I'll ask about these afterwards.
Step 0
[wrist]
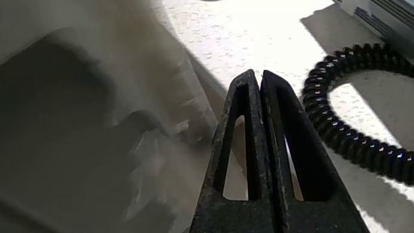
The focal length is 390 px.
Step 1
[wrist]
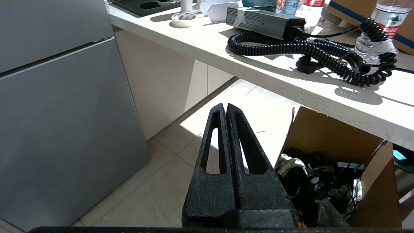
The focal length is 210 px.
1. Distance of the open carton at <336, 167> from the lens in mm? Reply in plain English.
Maybe 969 millimeters.
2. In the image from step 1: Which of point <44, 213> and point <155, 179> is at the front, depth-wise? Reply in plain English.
Closer: point <44, 213>
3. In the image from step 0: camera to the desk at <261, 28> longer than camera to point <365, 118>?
yes
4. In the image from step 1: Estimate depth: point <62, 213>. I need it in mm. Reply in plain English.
Its depth is about 882 millimeters.
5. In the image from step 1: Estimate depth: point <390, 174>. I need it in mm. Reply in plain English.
The camera is 791 millimeters from point <390, 174>.
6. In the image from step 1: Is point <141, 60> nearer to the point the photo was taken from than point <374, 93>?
no
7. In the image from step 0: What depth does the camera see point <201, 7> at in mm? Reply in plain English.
Around 465 millimeters.
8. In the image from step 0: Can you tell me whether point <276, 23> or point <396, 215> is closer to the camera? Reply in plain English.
It's point <396, 215>.
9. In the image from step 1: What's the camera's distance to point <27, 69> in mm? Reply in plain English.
Its depth is about 581 millimeters.
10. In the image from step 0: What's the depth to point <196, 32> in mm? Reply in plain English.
I'd say 441 millimeters.
